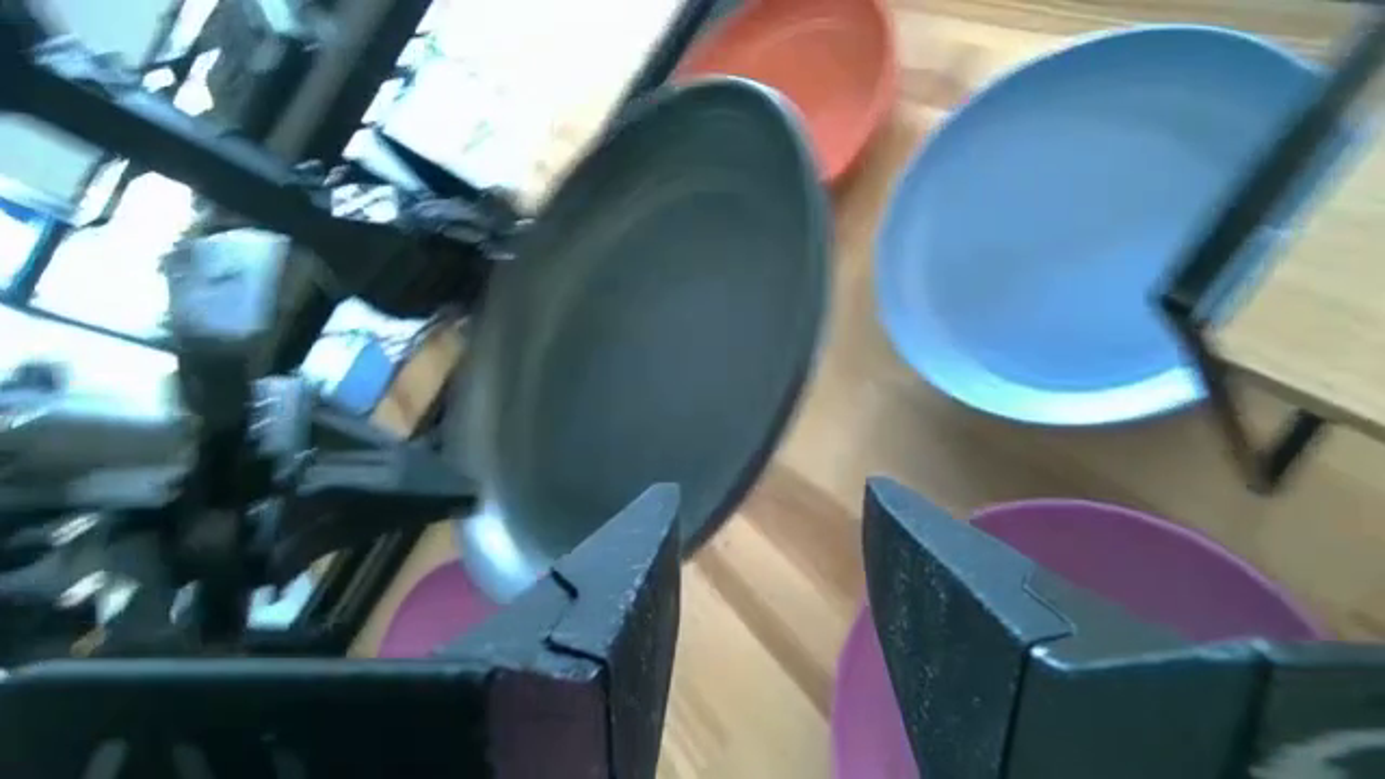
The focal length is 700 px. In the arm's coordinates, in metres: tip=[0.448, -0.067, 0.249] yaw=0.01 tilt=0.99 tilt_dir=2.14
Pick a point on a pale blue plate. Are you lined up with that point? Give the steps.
Pale blue plate: pixel (1065, 185)
Spot straight below the gripper: (1120, 634)
Gap right in the picture ≈ 0.024 m (as if seen from straight overhead; perspective puts the point's pixel left of the landing spot)
Gap up in the picture ≈ 0.215 m
Picture right, in the arm's axes = (cos(yaw), sin(yaw)) = (cos(0.01), sin(0.01)) = (1.000, 0.010)
Picture up, in the arm's axes = (-sin(yaw), cos(yaw)) = (-0.010, 1.000)
Move = gap right · picture right + gap up · picture up = 0.024 · (1.000, 0.010) + 0.215 · (-0.010, 1.000) = (0.022, 0.215) m
New position = tip + move = (0.448, -0.067) + (0.022, 0.215) = (0.470, 0.148) m
Length of the move = √(0.022² + 0.215²) = 0.216 m
Lined up (within 0.02 m)? 0.216 ≥ 0.02, so no
